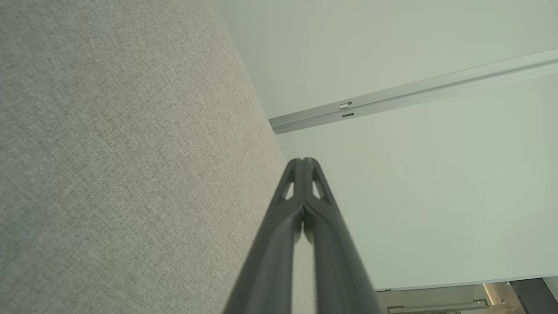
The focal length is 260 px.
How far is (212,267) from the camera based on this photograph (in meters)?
0.236

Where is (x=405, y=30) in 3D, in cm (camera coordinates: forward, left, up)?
(60.8, -31.3, 31.4)

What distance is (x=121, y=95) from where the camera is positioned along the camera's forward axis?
18.2cm

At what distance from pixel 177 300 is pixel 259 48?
64.0cm

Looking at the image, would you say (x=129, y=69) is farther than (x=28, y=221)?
Yes

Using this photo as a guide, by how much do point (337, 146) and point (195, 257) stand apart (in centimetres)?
68.4

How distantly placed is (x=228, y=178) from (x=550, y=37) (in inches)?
32.63

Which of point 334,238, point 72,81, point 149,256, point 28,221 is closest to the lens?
point 334,238

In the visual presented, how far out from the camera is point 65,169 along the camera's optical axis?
0.143 metres

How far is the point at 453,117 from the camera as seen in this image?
719mm

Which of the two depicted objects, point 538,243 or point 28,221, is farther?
point 538,243

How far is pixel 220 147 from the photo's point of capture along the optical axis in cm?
28.1

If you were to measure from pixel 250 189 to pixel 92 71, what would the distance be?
0.668ft

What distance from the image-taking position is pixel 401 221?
98.3cm

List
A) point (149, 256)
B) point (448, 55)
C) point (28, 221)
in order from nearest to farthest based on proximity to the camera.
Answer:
point (28, 221) < point (149, 256) < point (448, 55)

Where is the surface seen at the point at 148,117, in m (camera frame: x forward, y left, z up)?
(0.200, 0.099, 0.030)

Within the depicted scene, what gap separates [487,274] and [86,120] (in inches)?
59.31

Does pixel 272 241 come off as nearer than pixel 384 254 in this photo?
Yes

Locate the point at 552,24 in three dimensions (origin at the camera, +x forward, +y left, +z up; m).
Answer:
(0.535, -0.653, 0.317)

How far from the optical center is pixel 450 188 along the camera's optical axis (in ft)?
2.825

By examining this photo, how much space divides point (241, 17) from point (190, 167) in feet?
1.846

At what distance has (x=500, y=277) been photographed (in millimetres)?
1052

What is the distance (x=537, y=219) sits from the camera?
2.866 feet
